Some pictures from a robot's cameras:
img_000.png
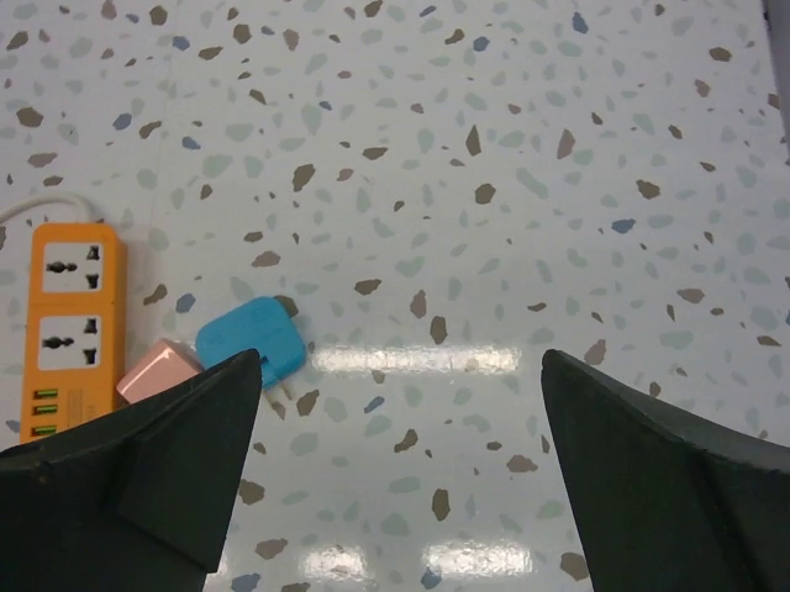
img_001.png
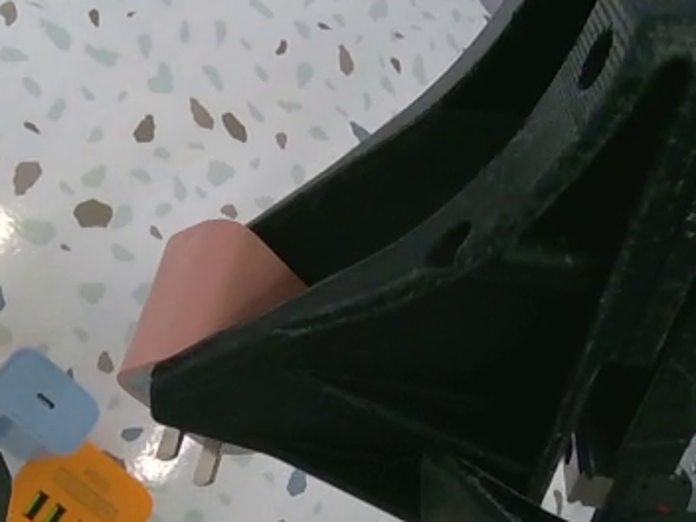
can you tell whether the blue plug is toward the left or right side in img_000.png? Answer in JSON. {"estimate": "left"}
